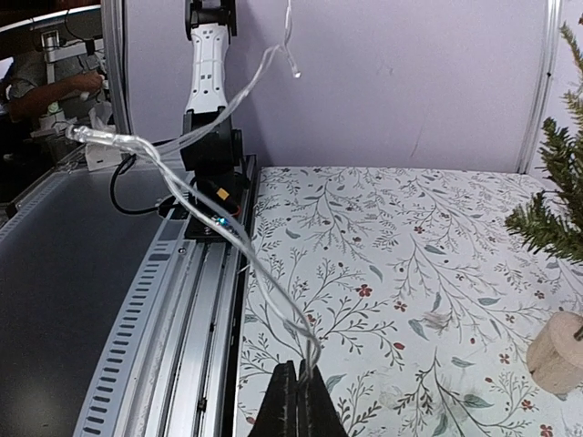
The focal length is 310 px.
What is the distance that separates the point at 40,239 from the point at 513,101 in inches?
41.79

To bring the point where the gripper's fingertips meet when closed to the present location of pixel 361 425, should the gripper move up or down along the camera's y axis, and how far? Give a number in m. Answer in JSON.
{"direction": "down", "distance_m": 0.117}

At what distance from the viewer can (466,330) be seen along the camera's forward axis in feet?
0.931

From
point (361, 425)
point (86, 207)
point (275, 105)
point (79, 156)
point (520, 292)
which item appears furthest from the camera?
point (79, 156)

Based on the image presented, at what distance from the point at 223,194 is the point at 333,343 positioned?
0.241 meters

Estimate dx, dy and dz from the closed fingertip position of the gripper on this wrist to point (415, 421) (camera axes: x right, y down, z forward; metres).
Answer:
(0.101, 0.119, 0.113)

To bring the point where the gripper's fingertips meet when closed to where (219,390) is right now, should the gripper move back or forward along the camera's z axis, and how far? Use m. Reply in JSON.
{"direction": "forward", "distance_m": 0.142}

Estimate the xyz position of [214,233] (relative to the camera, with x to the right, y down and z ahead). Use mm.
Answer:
(-107, 23, 416)

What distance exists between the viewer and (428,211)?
491 mm

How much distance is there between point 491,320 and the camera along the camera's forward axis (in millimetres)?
292

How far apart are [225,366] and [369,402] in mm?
132

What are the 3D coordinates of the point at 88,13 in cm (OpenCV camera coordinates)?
(-49.0, -48.9, 52.1)

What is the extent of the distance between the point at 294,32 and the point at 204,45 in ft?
0.717

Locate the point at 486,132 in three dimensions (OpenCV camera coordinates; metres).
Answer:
(0.492, -0.215, 0.665)

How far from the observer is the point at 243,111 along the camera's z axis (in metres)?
0.633

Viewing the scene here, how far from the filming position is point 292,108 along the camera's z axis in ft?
2.079

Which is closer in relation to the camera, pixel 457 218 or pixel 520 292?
pixel 520 292

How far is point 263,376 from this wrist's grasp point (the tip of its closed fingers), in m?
0.183

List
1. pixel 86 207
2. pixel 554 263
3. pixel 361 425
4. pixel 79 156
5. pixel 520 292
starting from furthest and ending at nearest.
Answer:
pixel 79 156 → pixel 86 207 → pixel 554 263 → pixel 520 292 → pixel 361 425

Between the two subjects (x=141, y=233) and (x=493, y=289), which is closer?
(x=493, y=289)

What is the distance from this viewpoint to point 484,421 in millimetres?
195

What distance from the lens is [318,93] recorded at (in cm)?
61.8

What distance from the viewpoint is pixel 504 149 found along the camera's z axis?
689 mm

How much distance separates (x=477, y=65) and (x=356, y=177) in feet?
1.351

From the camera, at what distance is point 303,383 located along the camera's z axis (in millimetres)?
79

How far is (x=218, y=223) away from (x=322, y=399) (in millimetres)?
371

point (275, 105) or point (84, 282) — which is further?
point (275, 105)
